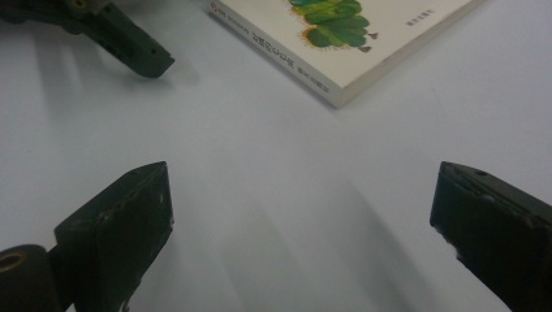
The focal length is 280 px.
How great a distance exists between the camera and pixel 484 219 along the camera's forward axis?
68 millimetres

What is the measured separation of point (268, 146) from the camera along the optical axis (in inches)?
5.67

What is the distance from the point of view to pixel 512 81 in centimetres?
16.3

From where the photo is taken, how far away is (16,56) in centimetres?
18.8

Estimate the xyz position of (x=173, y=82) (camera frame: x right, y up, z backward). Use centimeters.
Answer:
(-6.1, 4.4, -17.0)

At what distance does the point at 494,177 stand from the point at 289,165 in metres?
0.081

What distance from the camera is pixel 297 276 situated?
11.1 centimetres

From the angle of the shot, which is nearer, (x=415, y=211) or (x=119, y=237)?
(x=119, y=237)

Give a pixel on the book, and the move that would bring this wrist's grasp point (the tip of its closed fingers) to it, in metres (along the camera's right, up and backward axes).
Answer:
[365, 52], offset (0.043, 0.066, -0.050)

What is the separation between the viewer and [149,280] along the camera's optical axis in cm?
11.2

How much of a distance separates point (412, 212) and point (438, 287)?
0.030m

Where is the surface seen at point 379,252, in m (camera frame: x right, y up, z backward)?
(0.043, -0.040, -0.115)

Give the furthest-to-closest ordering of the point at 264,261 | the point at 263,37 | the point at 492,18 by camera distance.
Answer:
1. the point at 492,18
2. the point at 263,37
3. the point at 264,261

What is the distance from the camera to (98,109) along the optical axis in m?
0.161

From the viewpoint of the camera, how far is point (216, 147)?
0.145 m

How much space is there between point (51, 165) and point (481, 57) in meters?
0.252

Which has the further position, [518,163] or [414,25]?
[414,25]

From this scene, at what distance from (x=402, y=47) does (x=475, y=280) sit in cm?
12.7
